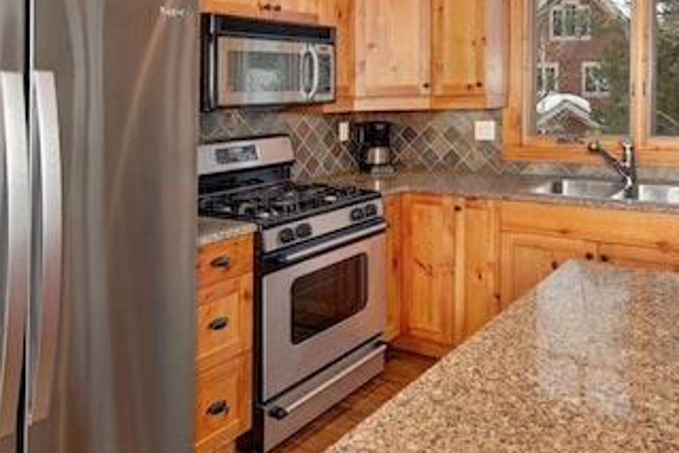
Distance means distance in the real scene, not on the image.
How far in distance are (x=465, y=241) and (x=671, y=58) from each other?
1.37 meters

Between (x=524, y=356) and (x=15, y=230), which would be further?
(x=15, y=230)

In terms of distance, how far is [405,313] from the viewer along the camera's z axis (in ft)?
11.1

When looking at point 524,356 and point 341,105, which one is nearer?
point 524,356

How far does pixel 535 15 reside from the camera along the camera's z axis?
3411mm

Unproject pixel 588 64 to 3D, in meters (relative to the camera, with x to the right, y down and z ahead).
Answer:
(1.34, -0.87, 3.25)

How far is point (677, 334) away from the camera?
114 cm

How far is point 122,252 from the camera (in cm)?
185

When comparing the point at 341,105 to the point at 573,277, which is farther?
the point at 341,105

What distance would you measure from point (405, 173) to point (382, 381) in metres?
1.22

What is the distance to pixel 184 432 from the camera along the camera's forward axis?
2.13 meters

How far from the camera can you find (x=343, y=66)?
129 inches

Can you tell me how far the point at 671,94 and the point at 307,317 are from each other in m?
2.07

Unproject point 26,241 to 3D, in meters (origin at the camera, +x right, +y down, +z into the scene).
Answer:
(-0.72, 0.03, 1.58)

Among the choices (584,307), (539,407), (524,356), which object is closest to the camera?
(539,407)

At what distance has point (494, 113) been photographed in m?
3.57

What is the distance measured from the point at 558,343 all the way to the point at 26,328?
1.24m

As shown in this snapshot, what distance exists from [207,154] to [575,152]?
73.9 inches

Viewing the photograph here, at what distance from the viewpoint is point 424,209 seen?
10.6 ft

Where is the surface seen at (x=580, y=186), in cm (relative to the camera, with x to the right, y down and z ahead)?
(127, -22, 325)

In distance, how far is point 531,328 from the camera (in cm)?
120

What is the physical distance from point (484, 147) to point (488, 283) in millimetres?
922

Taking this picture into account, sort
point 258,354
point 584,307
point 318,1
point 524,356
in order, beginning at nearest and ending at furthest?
point 524,356, point 584,307, point 258,354, point 318,1
